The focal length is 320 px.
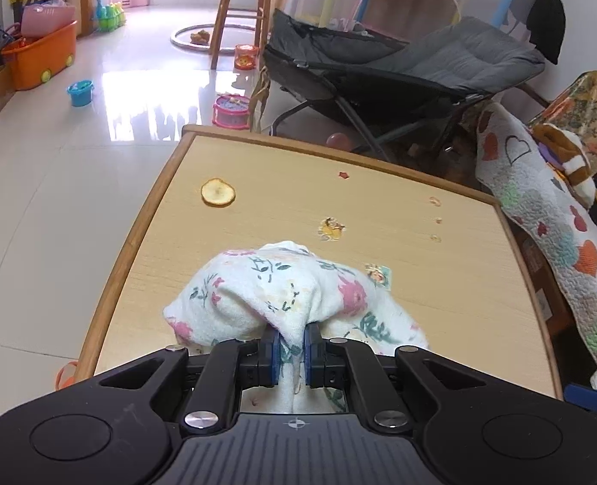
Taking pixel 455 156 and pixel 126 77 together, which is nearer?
pixel 455 156

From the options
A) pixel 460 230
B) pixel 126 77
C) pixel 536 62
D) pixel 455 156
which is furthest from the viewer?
pixel 126 77

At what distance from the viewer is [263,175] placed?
37.6 centimetres

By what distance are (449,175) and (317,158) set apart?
3.304 ft

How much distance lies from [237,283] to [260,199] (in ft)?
0.78

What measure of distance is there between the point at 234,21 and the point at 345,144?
1.96 m

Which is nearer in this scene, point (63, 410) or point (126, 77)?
point (63, 410)

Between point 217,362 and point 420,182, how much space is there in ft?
1.42

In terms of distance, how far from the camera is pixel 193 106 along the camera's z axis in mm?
1337

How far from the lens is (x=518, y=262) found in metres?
0.39

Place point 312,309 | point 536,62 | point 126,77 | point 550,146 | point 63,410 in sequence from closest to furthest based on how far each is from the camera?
point 63,410, point 312,309, point 536,62, point 550,146, point 126,77

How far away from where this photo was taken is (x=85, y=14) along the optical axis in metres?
1.76

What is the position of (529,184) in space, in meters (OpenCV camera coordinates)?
(0.748, -0.191, 0.824)

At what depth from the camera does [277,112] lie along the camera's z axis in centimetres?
133.1

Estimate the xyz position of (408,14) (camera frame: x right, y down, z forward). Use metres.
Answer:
(0.916, -1.902, 2.043)

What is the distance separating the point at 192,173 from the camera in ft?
1.16

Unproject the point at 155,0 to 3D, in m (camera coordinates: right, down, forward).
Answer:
(-1.715, -2.932, 2.744)

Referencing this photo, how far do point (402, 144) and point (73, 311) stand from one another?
4.665ft

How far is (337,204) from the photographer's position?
372 millimetres

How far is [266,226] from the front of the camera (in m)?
0.33

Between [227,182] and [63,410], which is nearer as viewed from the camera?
[63,410]

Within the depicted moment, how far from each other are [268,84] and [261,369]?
39.51 inches

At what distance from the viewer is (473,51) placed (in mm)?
815
